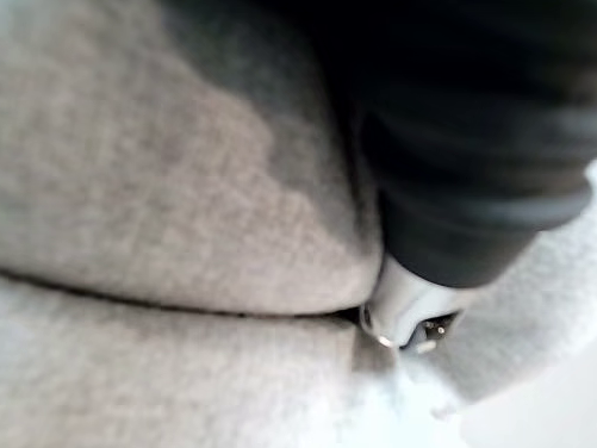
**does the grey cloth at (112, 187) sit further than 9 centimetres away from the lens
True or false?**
false

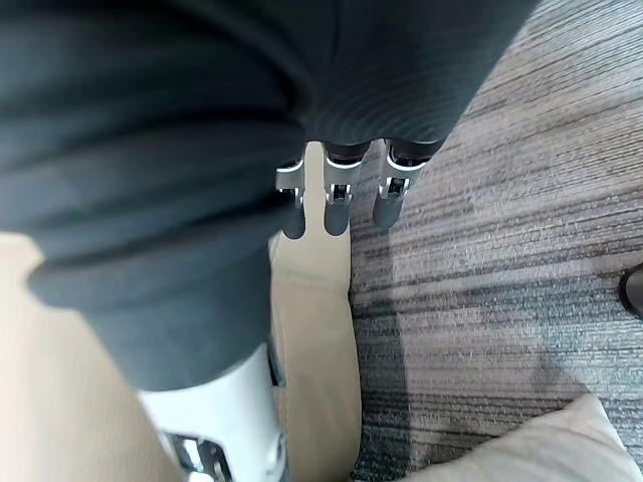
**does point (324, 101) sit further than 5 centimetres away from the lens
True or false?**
true

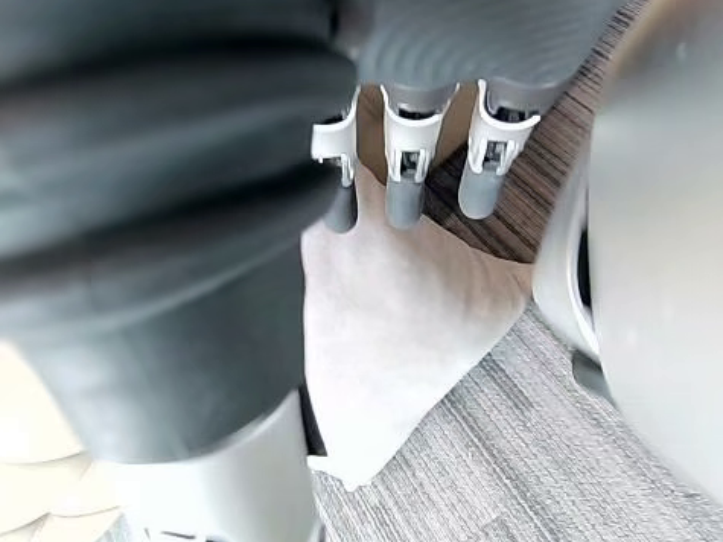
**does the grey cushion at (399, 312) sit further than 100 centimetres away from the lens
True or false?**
false

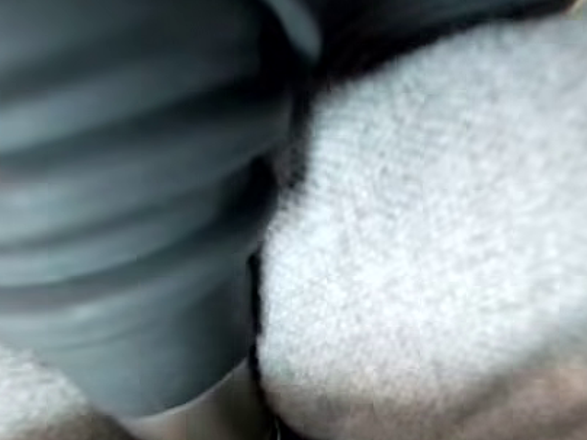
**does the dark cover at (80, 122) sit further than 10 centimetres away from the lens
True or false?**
false

